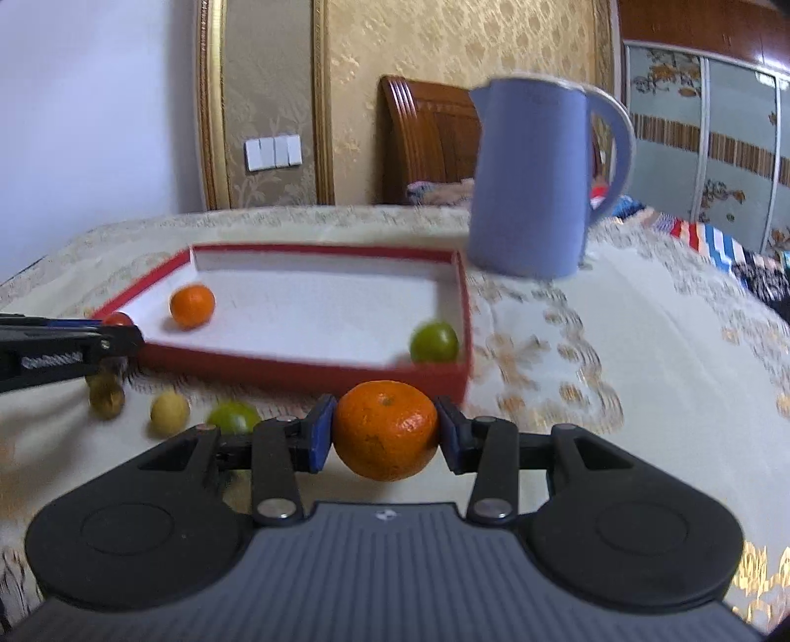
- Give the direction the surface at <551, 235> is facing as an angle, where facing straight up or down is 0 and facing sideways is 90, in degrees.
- 83 deg
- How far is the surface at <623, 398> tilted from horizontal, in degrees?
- 0 deg
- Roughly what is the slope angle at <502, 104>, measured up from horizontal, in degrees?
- 90 deg
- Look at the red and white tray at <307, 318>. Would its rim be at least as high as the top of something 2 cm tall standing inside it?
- yes
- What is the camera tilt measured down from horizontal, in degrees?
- 31 deg
